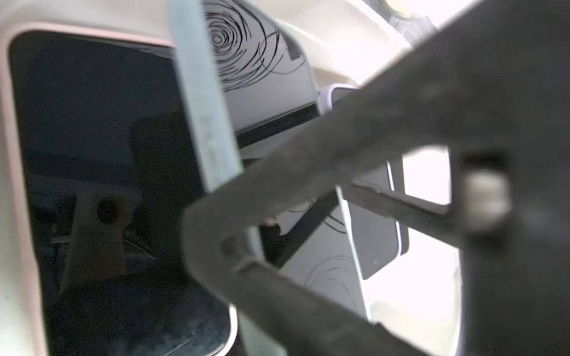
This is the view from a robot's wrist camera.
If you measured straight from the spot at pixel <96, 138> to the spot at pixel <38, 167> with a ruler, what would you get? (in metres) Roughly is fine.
It comes to 0.02 metres.
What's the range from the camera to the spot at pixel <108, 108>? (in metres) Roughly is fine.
Around 0.13 metres.
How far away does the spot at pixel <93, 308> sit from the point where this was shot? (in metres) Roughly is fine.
About 0.12 metres from the camera.
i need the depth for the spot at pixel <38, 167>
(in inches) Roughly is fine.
About 5 inches from the camera.
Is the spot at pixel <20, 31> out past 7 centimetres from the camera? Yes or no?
Yes
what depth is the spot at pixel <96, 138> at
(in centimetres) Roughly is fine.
Depth: 13 centimetres.
